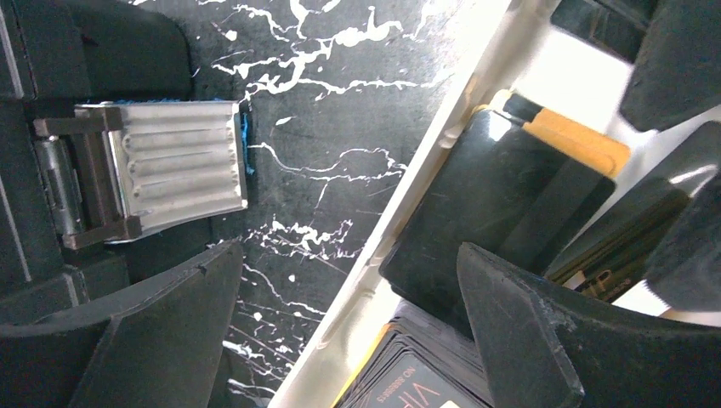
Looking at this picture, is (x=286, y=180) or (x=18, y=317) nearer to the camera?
(x=18, y=317)

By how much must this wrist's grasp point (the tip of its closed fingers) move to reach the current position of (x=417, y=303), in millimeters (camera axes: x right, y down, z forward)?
(31, 27, 20)

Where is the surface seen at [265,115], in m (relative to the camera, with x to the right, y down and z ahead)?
(-0.053, -0.056, 0.222)

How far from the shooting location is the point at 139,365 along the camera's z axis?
7.9 centimetres

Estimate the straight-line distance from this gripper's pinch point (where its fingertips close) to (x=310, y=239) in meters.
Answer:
0.086

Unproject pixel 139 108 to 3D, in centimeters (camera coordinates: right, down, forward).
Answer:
(-10.3, -4.8, 17.5)

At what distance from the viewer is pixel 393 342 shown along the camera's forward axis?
5.97 inches

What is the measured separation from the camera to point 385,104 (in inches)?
7.53

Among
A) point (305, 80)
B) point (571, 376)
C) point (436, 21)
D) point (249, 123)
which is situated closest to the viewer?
point (571, 376)

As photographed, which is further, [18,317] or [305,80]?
[305,80]

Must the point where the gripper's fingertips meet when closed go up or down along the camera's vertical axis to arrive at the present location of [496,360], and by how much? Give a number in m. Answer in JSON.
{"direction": "down", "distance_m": 0.029}

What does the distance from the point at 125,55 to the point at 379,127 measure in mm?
135

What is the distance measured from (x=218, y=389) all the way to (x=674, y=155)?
1.060 feet

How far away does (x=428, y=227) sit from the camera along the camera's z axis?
0.511 ft

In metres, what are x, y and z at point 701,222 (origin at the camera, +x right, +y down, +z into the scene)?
(0.062, 0.003, 0.065)

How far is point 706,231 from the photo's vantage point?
0.063 meters

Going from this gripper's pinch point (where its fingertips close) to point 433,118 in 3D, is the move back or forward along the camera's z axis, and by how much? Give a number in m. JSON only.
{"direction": "forward", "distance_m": 0.034}

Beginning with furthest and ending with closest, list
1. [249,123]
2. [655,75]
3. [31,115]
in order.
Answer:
1. [249,123]
2. [31,115]
3. [655,75]

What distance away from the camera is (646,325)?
0.067 meters

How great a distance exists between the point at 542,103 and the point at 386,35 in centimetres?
8.0

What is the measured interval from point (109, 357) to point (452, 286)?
0.414 ft

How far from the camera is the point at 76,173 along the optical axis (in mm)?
153

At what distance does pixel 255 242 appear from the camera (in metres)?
0.251

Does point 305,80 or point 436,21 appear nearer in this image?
point 436,21

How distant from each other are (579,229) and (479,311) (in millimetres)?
48

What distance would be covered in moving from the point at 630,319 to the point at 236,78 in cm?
22.1

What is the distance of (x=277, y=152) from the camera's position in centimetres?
22.5
